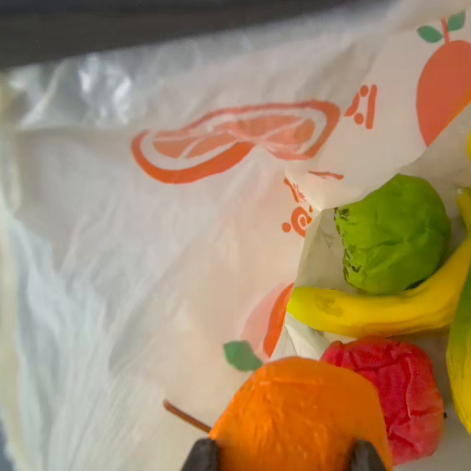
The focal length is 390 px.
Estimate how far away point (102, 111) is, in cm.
6.5
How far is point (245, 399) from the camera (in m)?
0.09
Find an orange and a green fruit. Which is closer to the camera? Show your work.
Orange: pixel (299, 414), depth: about 8.5 cm
Green fruit: pixel (396, 227), depth: about 21.9 cm
Depths: 8.5 < 21.9
Closer: orange
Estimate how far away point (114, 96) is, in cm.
6.4
